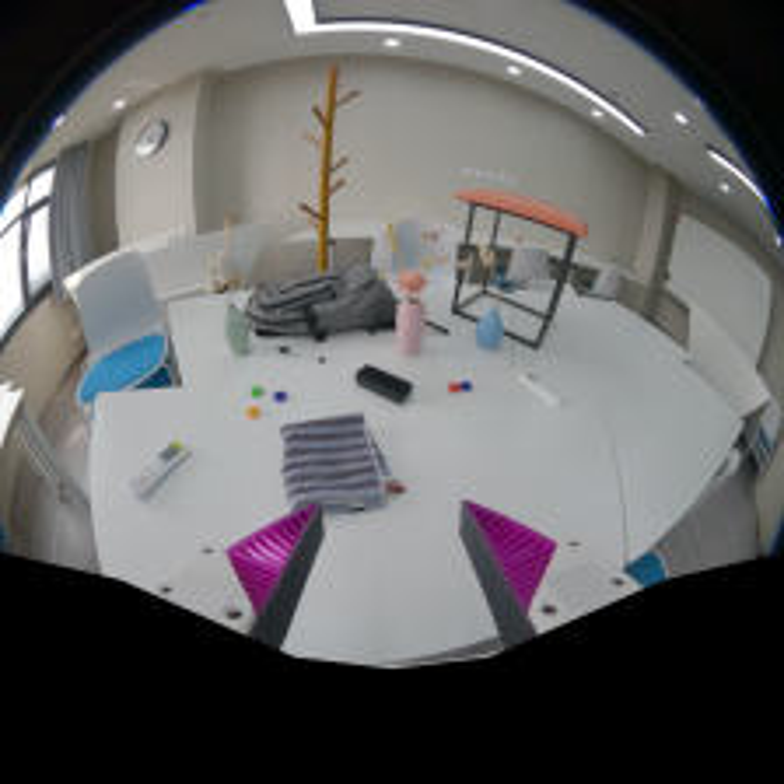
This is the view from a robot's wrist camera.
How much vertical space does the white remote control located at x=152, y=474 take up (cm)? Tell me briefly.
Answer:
I'd say 2.9 centimeters.
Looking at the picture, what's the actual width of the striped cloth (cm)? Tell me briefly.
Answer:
Roughly 17.3 centimeters.
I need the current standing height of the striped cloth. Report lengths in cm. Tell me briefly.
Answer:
Its top is 3.7 centimeters up.
